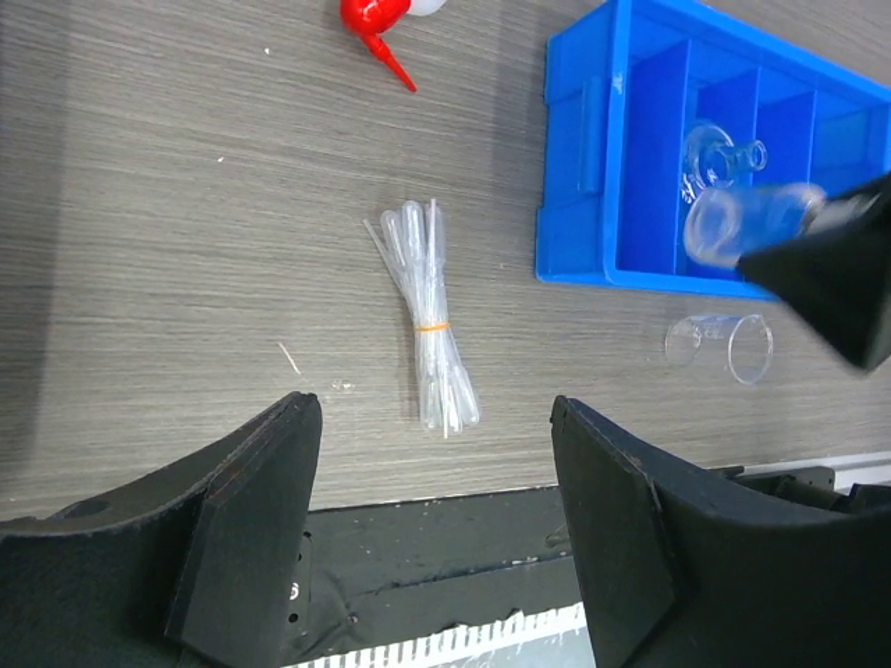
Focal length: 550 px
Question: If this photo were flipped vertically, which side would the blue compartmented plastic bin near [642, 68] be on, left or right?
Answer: Right

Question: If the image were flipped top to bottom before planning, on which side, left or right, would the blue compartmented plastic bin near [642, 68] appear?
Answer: Right

